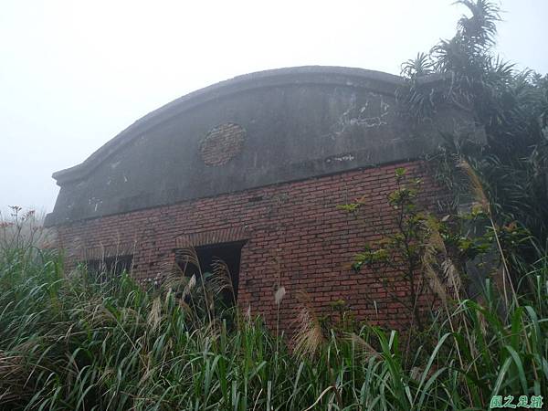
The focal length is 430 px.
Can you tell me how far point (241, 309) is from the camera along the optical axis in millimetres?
5324

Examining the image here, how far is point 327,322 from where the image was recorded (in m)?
4.79

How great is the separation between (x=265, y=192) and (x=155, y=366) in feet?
11.9

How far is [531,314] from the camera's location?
2369 mm

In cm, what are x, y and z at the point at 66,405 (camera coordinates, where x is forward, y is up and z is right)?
(348, -162, -168)

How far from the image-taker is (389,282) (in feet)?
14.4

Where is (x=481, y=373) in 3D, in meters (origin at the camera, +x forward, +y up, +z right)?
(2.58, -1.01, 1.25)

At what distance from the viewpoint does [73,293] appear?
4648 millimetres

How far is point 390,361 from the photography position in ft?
8.57

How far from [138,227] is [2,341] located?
3.94 m

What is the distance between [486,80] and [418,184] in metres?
2.23

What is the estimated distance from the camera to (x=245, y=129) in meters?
7.55

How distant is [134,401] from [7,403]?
1.11 metres

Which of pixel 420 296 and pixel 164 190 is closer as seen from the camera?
pixel 420 296

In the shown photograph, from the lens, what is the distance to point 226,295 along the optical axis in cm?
802

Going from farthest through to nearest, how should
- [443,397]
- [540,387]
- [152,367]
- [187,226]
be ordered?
[187,226] > [152,367] > [443,397] > [540,387]

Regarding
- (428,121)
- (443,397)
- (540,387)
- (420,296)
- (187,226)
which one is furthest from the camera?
(187,226)

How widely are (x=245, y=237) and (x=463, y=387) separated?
4.23 meters

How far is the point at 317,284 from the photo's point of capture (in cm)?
573

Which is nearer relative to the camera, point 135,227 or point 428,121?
point 428,121

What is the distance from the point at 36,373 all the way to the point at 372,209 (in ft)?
13.6

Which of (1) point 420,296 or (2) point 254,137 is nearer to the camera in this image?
(1) point 420,296

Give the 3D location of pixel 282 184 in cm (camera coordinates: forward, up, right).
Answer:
(662, 32, 13)
